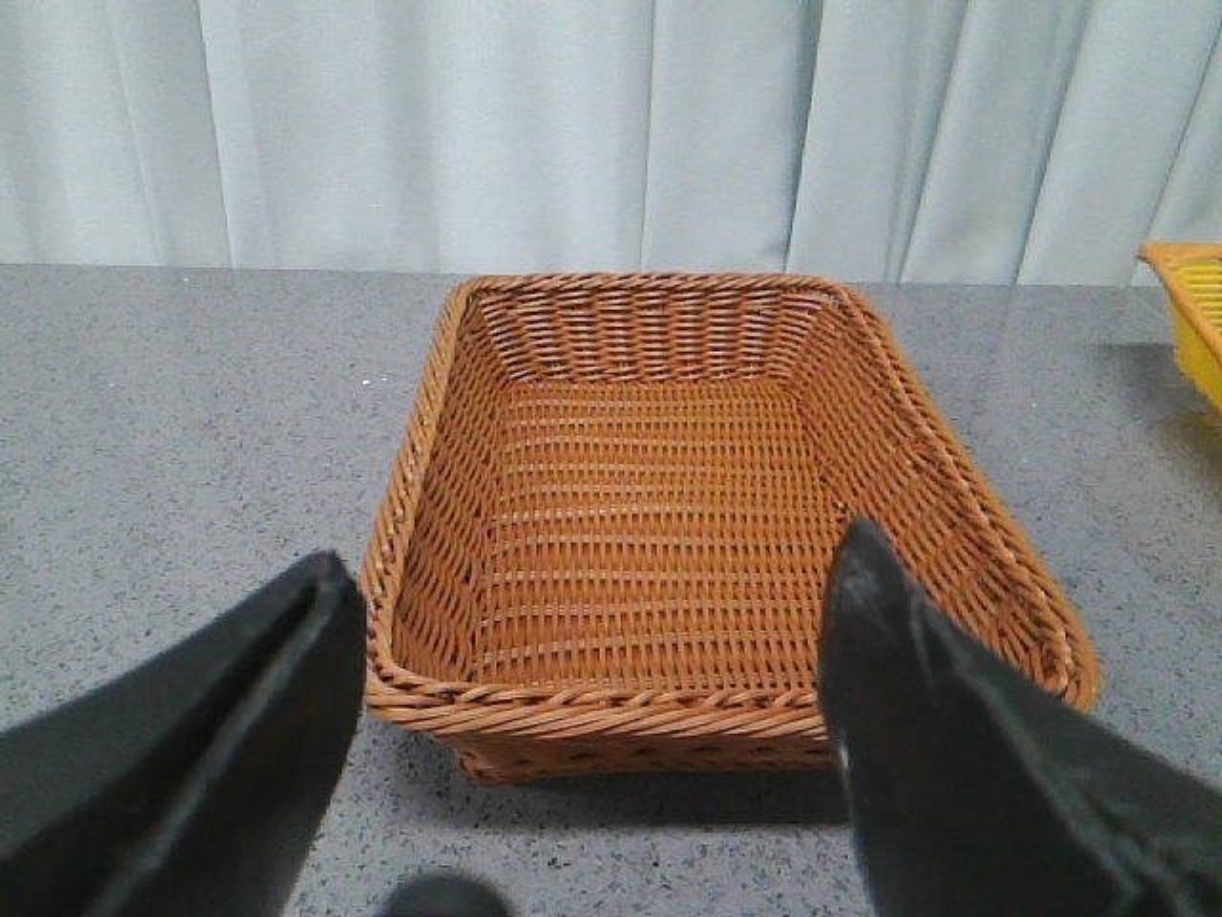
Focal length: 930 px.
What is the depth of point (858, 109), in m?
0.67
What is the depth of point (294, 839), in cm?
9.2
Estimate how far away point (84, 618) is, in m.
0.40
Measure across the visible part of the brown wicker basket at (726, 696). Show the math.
Actual span ≈ 24.6 cm
Edges: (372, 535), (1002, 504)
Span in the image = sqrt((1002 - 372)^2 + (535 - 504)^2) = 631 px
